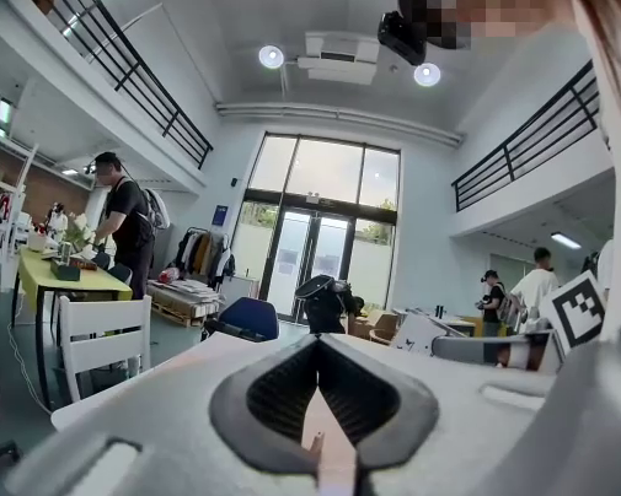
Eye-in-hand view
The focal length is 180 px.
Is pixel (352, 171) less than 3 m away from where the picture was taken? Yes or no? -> no
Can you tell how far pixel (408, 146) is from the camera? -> about 3.88 m
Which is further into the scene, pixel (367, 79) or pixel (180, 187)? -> pixel (180, 187)
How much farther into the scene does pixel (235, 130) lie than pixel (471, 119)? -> about 1.47 m
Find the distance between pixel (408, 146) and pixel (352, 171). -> about 1.60 m
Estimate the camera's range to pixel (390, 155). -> about 4.14 m
